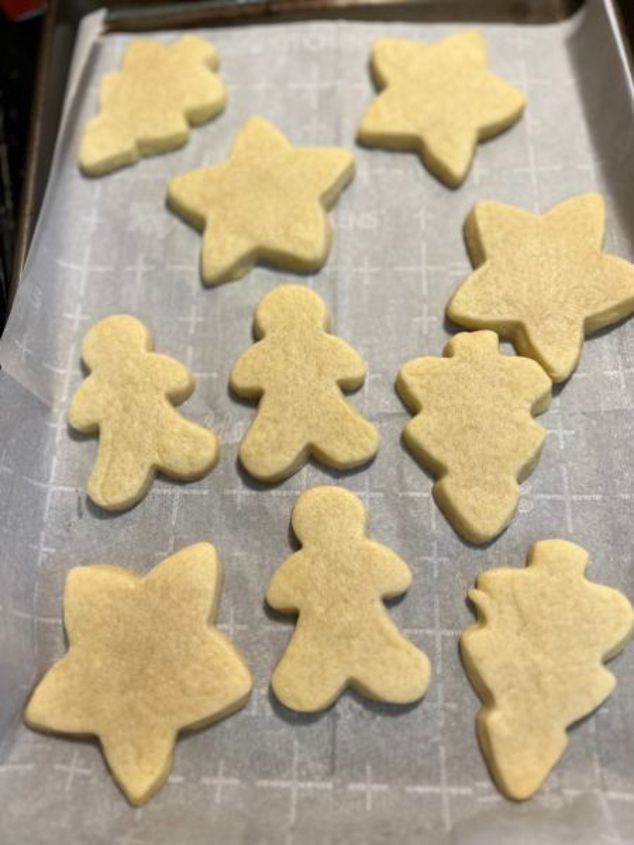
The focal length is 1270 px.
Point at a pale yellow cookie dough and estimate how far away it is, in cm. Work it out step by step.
Position in the image: (143, 664)
Edge pixels: (114, 779), (190, 545)
Span in pixels = √((190 − 114)² + (779 − 545)²) = 246 px
True span ≈ 8.5 cm
Distance = focal length × true span / span in pixels = 1270 × 8.5 / 246 = 43.9 cm
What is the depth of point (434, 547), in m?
0.459
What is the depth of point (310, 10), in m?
0.584
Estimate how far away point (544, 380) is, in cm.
47.4
